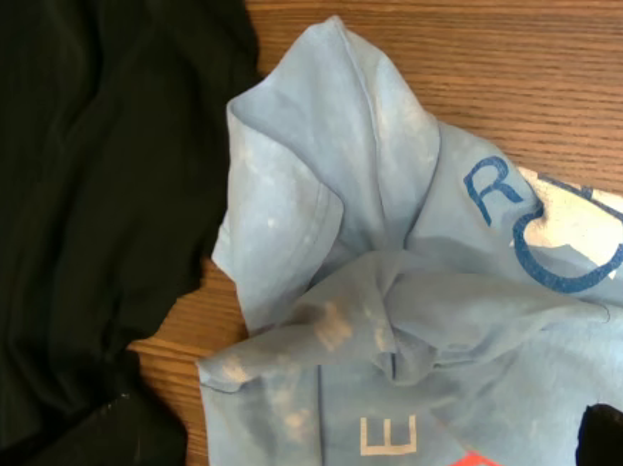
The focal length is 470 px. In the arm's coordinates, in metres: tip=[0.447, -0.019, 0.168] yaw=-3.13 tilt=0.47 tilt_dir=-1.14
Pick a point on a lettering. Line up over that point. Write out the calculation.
Lettering: at (552, 235)
Going straight down, the gripper lands at: (416, 315)
Gap right in the picture ≈ 0.069 m
Gap up in the picture ≈ 0.041 m
Picture right, in the arm's axes = (cos(yaw), sin(yaw)) = (cos(-3.13), sin(-3.13)) = (-1.000, -0.012)
Picture up, in the arm's axes = (-sin(yaw), cos(yaw)) = (0.012, -1.000)
Move = gap right × picture right + gap up × picture up = 0.069 × (-1.000, -0.012) + 0.041 × (0.012, -1.000) = (-0.069, -0.042) m
New position = tip + move = (0.447, -0.019) + (-0.069, -0.042) = (0.378, -0.061) m
Length of the move = √((-0.069)² + (-0.042)²) = 0.081 m
Already lined up (within 0.02 m)? 0.081 ≥ 0.02, so no
